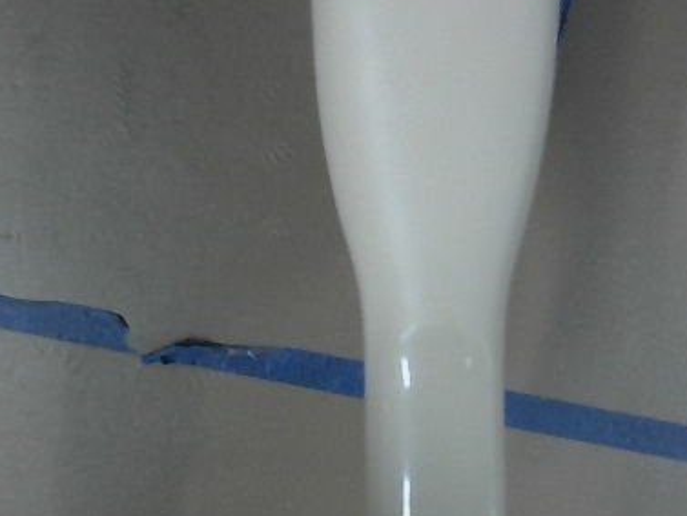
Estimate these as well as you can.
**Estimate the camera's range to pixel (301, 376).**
0.213 m.

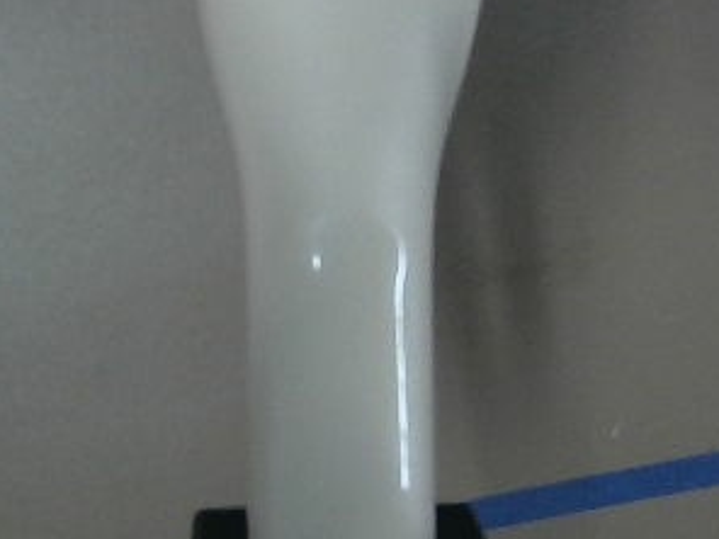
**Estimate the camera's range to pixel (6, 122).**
0.215 m.

